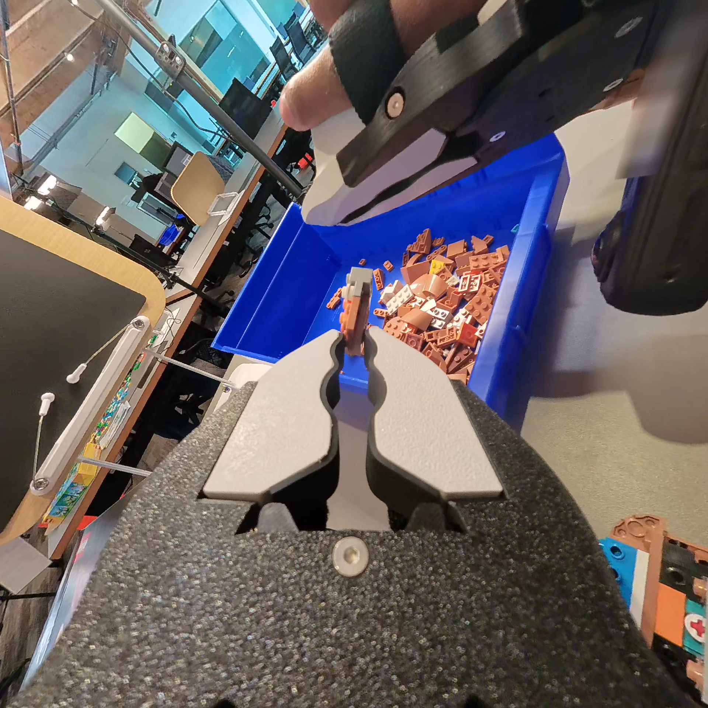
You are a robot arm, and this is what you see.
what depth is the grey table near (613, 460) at 16 centimetres
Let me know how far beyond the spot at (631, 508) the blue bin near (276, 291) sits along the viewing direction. 23 centimetres
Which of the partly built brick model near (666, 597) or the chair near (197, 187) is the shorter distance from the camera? The partly built brick model
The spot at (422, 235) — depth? 32 centimetres
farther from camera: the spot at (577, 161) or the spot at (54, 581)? The spot at (54, 581)
